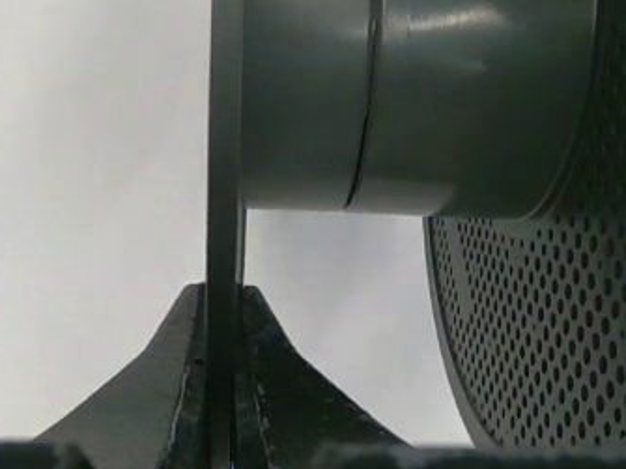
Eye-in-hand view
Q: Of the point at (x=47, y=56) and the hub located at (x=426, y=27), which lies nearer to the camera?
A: hub located at (x=426, y=27)
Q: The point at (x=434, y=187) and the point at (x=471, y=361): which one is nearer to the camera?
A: point at (x=434, y=187)
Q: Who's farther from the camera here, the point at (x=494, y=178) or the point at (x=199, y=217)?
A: point at (x=199, y=217)
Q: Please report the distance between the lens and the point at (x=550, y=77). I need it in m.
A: 0.136
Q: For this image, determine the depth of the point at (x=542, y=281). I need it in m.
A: 0.150
